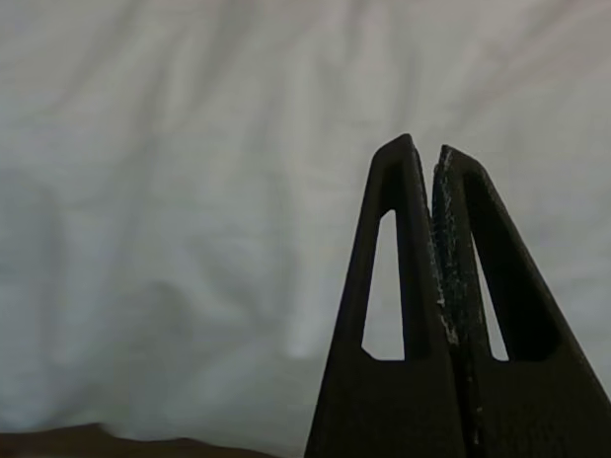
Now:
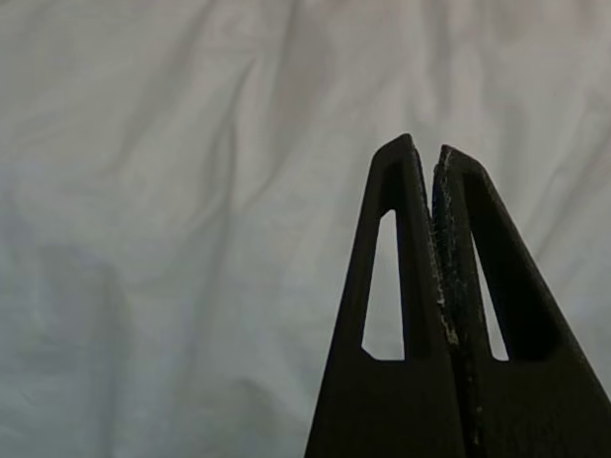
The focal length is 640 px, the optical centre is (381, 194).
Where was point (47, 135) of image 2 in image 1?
[2, 80]
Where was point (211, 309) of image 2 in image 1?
[136, 223]
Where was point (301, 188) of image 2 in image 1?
[218, 120]
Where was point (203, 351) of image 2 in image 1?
[129, 259]
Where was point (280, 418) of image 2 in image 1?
[196, 316]
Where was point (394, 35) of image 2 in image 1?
out of view
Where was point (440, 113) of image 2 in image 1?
[348, 58]
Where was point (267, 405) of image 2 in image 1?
[181, 304]
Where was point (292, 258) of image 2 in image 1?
[206, 178]
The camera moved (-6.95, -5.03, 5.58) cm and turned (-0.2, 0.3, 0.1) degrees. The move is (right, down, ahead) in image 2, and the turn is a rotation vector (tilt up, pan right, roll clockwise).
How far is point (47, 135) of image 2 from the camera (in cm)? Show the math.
In image 1: (2, 80)
Lens distortion: small
Corrected for the turn = (2, 80) rotated by (0.2, -0.3, -0.1) degrees = (-3, 78)
Shift in y = 78 - 135 = -57 px
Pixels from centre = 78 - 194 = -116 px
Depth = (focal length * move down - pixels from centre * move ahead) / shift = (640 * (-5.03) - (-116) * 5.58) / (-57) = (-3219.2 - (-647.28)) / (-57) = -2571.92 / (-57) = 45.1 cm
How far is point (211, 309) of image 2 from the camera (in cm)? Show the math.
In image 1: (136, 223)
Lens distortion: small
Corrected for the turn = (136, 223) rotated by (0.2, -0.3, -0.1) degrees = (132, 221)
Shift in y = 221 - 309 = -88 px
Pixels from centre = 221 - 194 = 27 px
Depth = (focal length * move down - pixels from centre * move ahead) / shift = (640 * (-5.03) - 27 * 5.58) / (-88) = (-3219.2 - 150.66) / (-88) = -3369.86 / (-88) = 38.3 cm
